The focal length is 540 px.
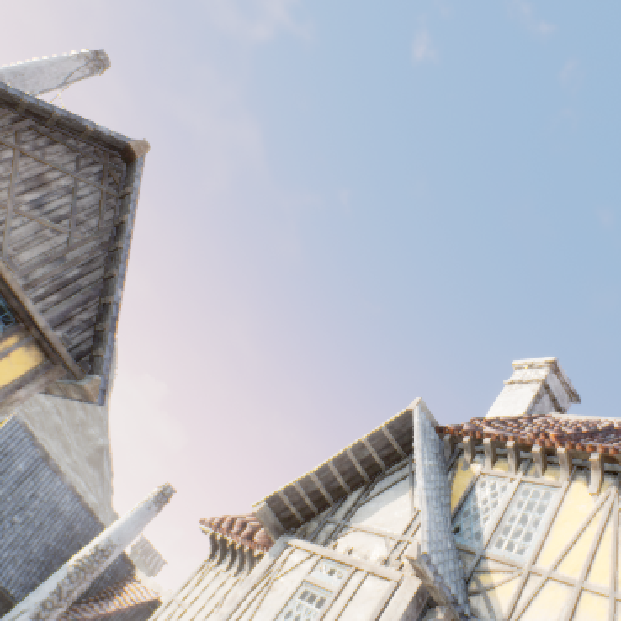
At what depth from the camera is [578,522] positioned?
26.3ft

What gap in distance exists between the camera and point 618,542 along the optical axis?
7.40 metres

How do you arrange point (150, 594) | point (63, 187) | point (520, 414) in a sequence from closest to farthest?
point (63, 187) < point (520, 414) < point (150, 594)

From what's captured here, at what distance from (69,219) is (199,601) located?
29.6 feet

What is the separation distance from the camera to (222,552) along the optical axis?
1481cm

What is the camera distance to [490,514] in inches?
360

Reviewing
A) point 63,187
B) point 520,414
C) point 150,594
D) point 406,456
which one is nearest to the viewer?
point 63,187

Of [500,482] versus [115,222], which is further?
[115,222]

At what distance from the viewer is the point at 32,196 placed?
1012cm

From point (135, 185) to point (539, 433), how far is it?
8552 mm

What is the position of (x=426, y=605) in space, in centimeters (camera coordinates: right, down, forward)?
(172, 402, 814)

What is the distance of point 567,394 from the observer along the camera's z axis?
14418 mm

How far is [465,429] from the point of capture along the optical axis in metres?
10.5

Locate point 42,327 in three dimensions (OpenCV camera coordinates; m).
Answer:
(-4.39, 0.16, 10.15)

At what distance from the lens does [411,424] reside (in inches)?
445

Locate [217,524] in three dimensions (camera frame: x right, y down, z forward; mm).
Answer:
(-2155, 5305, 15573)

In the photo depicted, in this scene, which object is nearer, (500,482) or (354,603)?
(354,603)

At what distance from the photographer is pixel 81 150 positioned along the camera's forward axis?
10.5 metres

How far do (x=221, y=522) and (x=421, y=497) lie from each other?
8.46 meters

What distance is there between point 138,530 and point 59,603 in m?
2.72

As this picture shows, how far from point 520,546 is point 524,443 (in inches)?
68.5

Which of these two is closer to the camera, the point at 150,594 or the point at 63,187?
the point at 63,187

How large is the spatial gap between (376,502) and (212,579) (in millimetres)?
5486
